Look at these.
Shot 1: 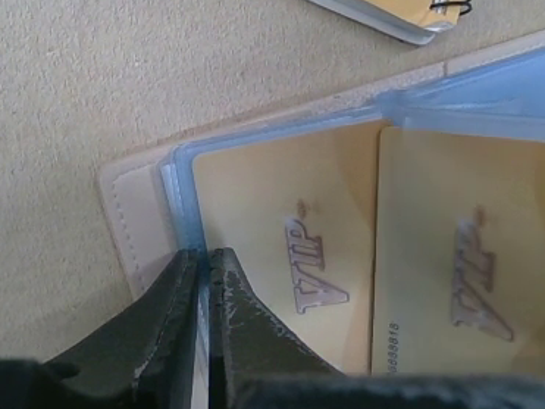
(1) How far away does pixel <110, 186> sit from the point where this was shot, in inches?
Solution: I'd estimate 5.5 inches.
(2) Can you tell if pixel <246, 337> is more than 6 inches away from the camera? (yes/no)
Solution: No
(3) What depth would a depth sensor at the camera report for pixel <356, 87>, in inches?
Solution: It's about 6.3 inches away.
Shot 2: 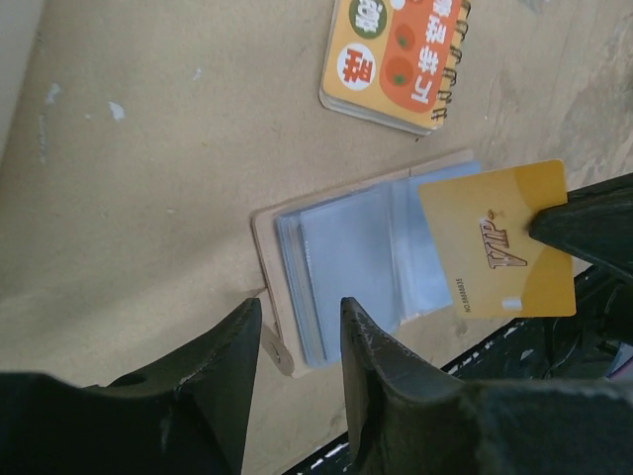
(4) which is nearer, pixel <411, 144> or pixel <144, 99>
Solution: Going with pixel <144, 99>.
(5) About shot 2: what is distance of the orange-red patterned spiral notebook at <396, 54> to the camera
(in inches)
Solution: Around 7.9 inches.
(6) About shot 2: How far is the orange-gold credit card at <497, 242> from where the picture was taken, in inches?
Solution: It's roughly 6.5 inches from the lens.
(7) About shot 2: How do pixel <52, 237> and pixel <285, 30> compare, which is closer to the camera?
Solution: Closer: pixel <52, 237>
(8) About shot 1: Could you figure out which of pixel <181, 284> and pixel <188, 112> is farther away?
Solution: That would be pixel <188, 112>.
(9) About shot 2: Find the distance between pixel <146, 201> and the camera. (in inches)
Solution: The camera is 6.7 inches from pixel <146, 201>.
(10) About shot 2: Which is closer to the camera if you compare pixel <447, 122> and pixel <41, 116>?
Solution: I'd say pixel <41, 116>.
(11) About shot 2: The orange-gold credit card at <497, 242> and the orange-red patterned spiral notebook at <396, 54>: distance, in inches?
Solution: The distance is about 4.4 inches.
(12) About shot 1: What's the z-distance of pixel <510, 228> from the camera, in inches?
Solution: That's 5.3 inches.
